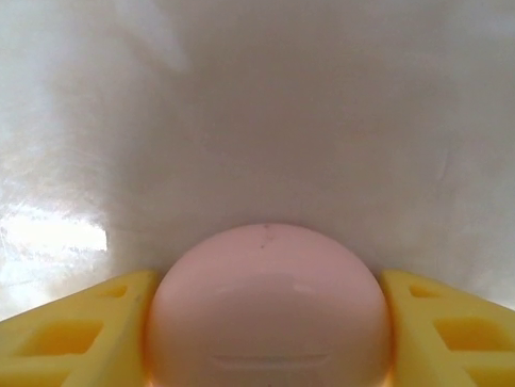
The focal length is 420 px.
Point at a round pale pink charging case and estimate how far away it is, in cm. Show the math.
Position in the image: (269, 306)
Edge pixels: (152, 305), (385, 305)
Size in the image = 385 - 152 = 233 px
Real size ≈ 4.4 cm
Distance = focal length * real size / size in the image = 420 * 4.4 / 233 = 7.9 cm
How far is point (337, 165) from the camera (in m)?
0.085
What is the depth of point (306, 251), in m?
0.077
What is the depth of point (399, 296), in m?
0.078
